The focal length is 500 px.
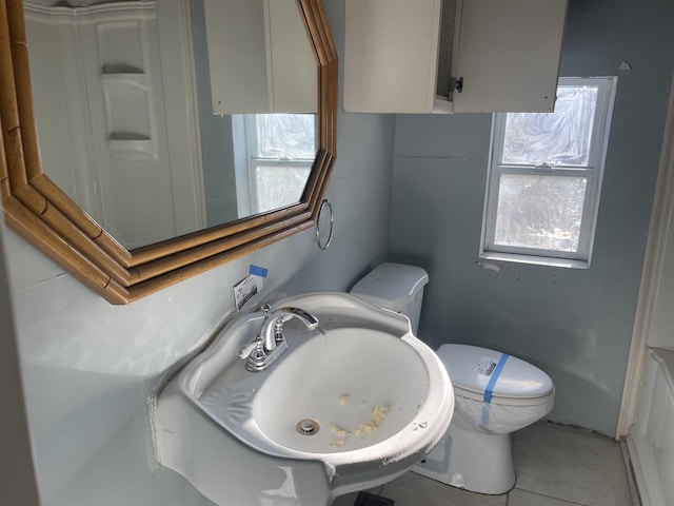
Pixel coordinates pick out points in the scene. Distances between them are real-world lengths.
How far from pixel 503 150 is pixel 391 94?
39.5 inches

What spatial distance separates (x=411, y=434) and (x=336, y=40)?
1151 mm

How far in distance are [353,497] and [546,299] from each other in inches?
46.6

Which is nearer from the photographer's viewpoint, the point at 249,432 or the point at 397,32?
the point at 249,432

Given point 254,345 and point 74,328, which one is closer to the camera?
point 74,328

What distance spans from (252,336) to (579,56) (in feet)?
5.65

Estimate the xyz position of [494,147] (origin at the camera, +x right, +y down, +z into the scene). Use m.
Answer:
(0.71, -0.48, 2.28)

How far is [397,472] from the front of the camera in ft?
2.67

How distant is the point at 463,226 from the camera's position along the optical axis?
2.32m

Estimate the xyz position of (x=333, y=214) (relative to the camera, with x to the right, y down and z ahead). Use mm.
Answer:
(-12, -128, 1676)

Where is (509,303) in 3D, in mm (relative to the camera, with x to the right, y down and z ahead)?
(796, 231, 2326)

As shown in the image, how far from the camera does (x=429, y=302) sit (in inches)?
97.0

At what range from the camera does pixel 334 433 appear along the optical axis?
1.10 meters

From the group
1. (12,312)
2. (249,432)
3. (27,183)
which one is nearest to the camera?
(12,312)

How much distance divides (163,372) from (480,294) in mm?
1740

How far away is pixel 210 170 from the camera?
1.03 m

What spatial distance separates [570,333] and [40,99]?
7.29ft

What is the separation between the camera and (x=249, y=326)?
1.13 meters

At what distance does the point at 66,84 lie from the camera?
2.31ft

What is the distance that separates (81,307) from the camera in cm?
74

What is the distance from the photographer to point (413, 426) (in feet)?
2.96

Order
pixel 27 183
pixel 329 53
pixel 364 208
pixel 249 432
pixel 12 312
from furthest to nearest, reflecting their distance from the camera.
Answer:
pixel 364 208 > pixel 329 53 > pixel 249 432 > pixel 27 183 > pixel 12 312

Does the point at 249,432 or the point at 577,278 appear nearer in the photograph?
the point at 249,432
